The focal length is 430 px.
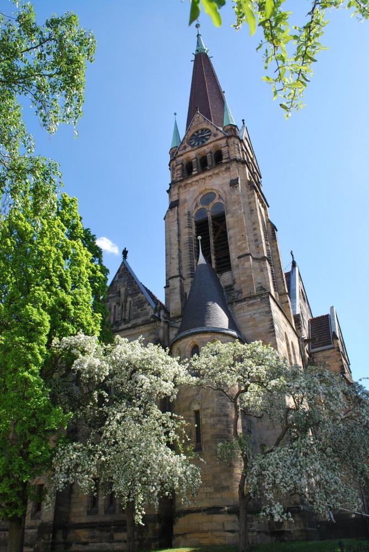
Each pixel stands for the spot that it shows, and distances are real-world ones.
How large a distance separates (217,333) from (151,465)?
25.0ft

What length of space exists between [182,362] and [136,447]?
13.9ft

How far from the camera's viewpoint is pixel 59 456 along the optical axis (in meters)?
12.9

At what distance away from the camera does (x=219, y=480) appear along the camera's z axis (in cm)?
1558

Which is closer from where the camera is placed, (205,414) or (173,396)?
(173,396)

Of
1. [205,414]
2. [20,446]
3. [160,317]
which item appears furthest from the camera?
[160,317]

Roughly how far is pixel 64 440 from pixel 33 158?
8.68 meters

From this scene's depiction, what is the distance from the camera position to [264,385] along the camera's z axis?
1377cm

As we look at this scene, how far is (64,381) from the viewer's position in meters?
15.7

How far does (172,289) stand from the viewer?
2534cm

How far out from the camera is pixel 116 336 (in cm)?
1554

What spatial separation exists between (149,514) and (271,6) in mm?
17745

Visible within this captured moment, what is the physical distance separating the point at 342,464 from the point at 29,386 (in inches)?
380

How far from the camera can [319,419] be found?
42.2 ft

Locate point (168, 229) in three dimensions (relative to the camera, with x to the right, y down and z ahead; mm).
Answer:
(-1053, -3033, 28438)

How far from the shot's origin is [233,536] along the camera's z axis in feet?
47.8

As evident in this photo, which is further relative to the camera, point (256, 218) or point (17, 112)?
point (256, 218)

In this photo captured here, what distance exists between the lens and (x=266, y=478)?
474 inches

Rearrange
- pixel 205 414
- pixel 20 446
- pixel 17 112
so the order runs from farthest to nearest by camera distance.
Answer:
1. pixel 205 414
2. pixel 20 446
3. pixel 17 112

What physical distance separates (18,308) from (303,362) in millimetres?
17539

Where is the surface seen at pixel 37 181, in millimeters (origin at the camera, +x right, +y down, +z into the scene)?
(-3772, -2432, 11102)

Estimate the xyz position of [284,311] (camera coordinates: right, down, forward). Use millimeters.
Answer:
(5804, 2025, 24969)
